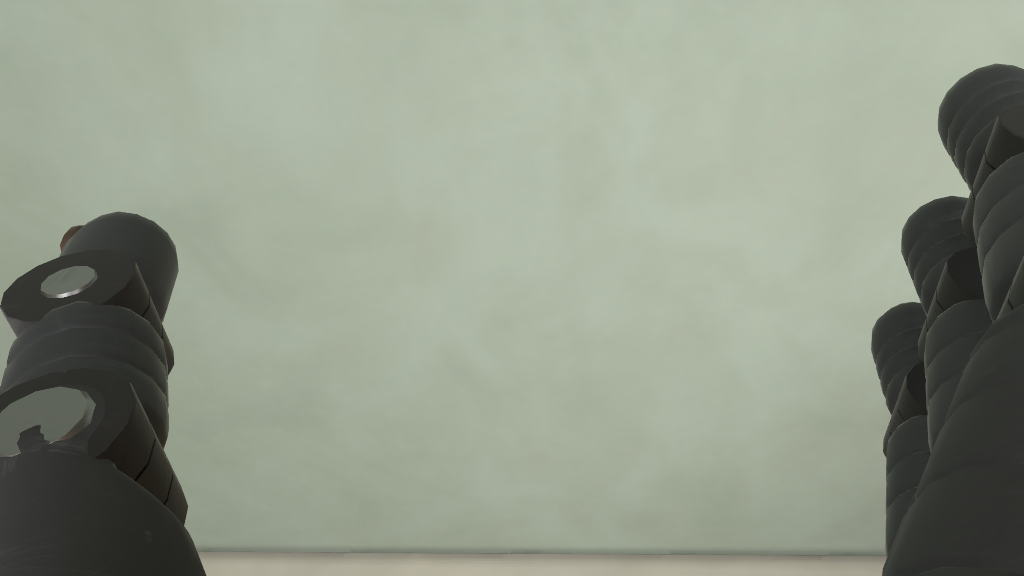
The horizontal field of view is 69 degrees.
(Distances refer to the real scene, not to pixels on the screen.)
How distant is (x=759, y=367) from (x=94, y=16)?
4.694 feet

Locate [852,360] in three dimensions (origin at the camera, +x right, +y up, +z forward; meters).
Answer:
(0.731, -0.156, 1.587)

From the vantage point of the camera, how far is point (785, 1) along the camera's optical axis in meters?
1.159

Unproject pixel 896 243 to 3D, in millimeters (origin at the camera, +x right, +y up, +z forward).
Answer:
(734, 85, 1410)

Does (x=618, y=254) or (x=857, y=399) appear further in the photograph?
(x=857, y=399)

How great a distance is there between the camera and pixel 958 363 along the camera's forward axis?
96mm

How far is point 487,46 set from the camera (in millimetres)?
1221

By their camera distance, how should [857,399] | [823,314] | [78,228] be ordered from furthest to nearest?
[857,399], [823,314], [78,228]

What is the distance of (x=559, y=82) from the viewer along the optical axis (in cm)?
125.2

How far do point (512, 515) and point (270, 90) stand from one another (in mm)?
1232

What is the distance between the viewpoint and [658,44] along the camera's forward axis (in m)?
1.207

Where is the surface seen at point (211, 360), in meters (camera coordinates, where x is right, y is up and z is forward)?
(-0.678, -0.164, 1.668)

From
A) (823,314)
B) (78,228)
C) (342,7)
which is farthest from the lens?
(823,314)

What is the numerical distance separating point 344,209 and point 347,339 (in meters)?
0.330

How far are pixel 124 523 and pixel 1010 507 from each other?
7.9 cm

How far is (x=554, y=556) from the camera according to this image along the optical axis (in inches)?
80.23

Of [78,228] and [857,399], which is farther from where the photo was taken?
[857,399]

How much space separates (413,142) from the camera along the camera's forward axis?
132.9 cm

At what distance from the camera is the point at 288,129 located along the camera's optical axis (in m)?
1.325

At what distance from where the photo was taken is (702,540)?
78.04 inches

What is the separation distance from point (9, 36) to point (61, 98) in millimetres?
119

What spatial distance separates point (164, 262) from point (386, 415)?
5.455 ft

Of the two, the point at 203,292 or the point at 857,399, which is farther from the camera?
the point at 857,399
